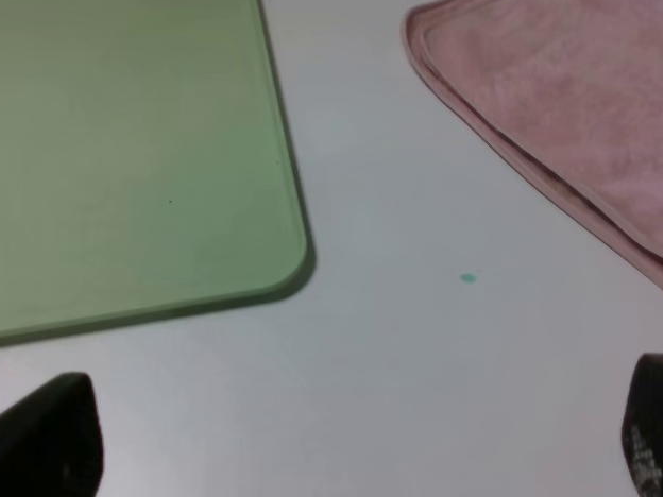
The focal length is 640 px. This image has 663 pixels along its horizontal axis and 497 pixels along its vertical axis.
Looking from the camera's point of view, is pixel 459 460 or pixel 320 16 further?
pixel 320 16

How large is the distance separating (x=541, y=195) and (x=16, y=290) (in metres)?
0.34

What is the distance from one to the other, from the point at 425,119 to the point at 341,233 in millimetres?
116

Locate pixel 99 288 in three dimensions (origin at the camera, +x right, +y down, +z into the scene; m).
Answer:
(-0.140, 0.024, 0.392)

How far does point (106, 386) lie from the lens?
1.185 ft

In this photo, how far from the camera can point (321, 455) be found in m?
0.34

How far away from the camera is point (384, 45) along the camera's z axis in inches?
20.09

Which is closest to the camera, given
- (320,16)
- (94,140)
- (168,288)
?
(168,288)

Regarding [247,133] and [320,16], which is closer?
[247,133]

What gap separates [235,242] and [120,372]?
0.336ft

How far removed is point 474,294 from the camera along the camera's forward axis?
38.8cm

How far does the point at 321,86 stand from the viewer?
486mm

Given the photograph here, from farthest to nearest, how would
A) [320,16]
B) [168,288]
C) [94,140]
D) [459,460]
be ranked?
[320,16] → [94,140] → [168,288] → [459,460]

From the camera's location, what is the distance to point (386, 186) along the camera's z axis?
17.08 inches

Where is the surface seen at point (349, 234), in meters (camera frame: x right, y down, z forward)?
(0.011, -0.009, 0.413)

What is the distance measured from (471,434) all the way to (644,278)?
152mm

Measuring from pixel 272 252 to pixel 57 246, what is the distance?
13.5 cm

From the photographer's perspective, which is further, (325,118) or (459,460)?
(325,118)

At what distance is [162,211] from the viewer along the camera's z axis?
0.42m

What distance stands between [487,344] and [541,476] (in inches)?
2.93

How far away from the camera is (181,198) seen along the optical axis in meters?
0.43

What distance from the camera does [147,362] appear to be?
1.208 ft

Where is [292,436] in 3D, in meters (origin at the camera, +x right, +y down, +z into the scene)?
(-0.021, 0.100, 0.344)
